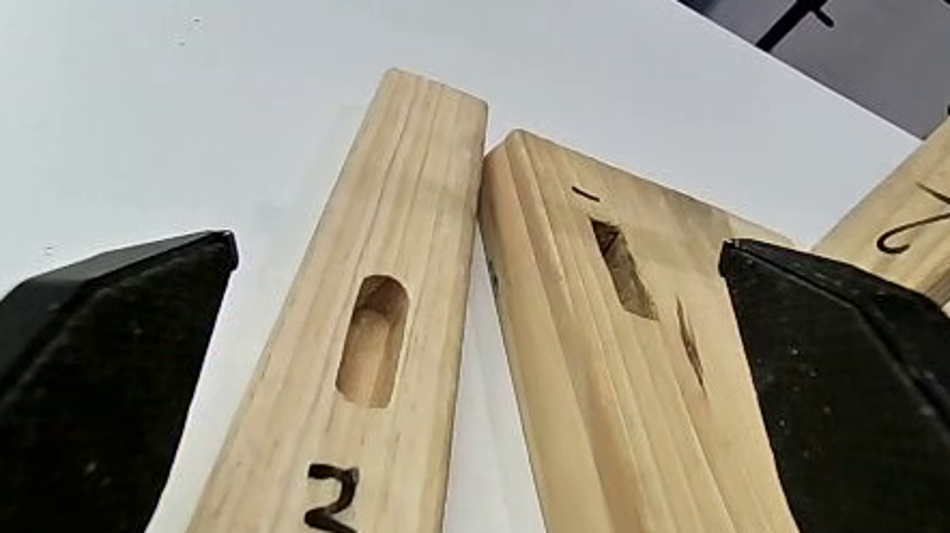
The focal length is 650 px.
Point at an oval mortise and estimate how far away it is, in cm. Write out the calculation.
Pixel: (368, 368)
Edge pixels: (346, 334), (401, 347)
Apparent size = sqrt((401 - 346)**2 + (347 - 334)**2) = 57 px
Real size ~ 1.1 cm
Depth = focal length * real size / apparent size = 650 * 1.1 / 57 = 12.5 cm
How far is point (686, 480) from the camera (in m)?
0.127
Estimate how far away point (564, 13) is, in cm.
39.3
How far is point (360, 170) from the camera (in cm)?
15.8
